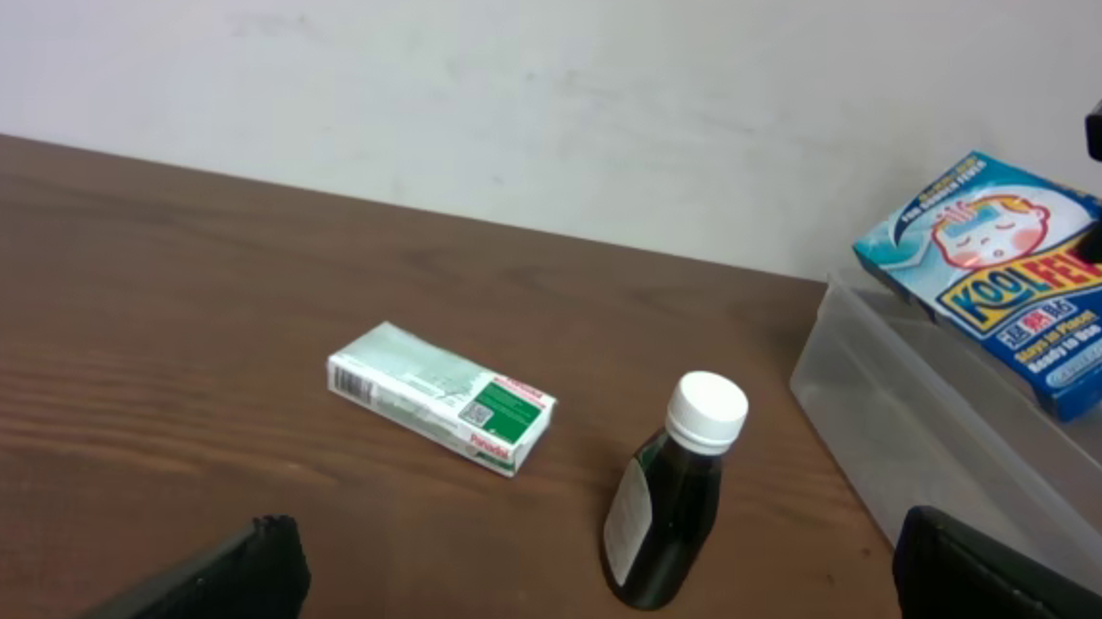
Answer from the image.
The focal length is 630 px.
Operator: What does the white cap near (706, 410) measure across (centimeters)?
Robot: 3 cm.
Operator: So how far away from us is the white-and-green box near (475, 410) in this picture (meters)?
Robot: 0.33 m.
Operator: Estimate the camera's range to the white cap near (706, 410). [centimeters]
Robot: 24 cm.
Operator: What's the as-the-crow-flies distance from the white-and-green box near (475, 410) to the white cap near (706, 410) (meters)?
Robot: 0.14 m.
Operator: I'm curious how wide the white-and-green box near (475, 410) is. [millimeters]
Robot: 47 mm.
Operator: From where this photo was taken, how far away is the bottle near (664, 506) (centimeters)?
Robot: 26 cm.
